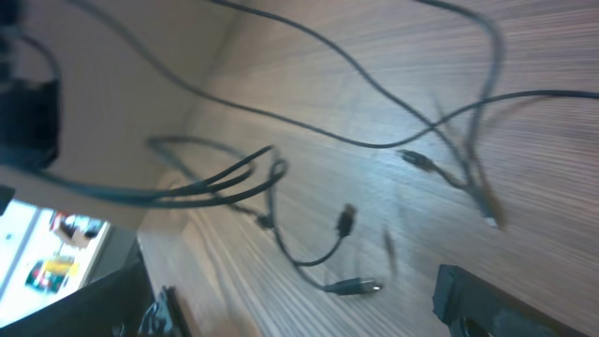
Please report the distance between the fingertips and the small plug at [358, 285].
(A) 77cm (B) 40cm (C) 145cm (D) 21cm
Answer: (D)
